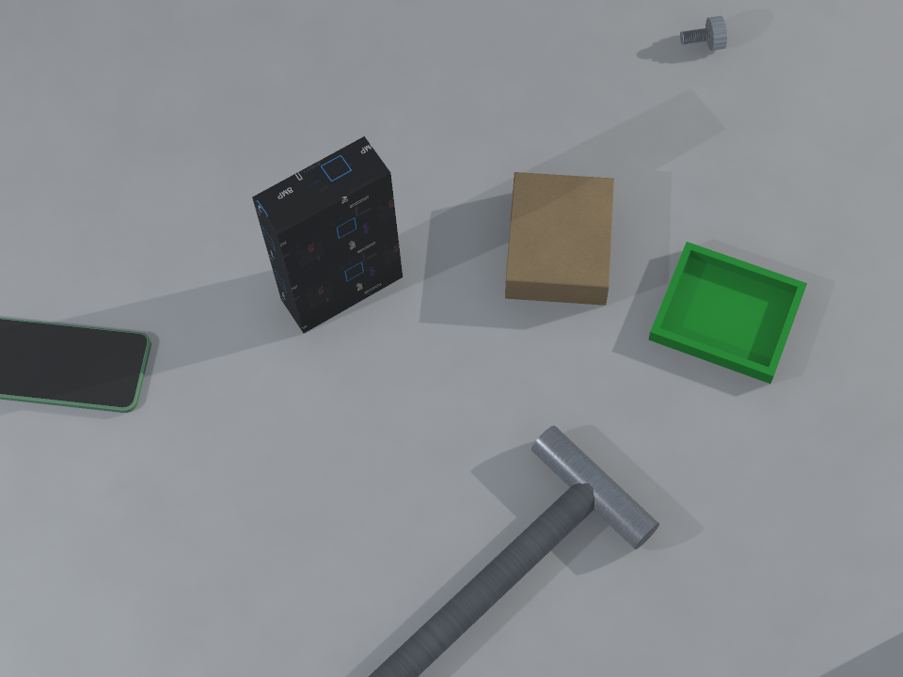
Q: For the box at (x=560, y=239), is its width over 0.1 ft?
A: Yes
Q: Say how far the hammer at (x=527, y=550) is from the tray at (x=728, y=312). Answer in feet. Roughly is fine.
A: Somewhere around 1 ft.
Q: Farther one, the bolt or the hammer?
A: Looks like the bolt.
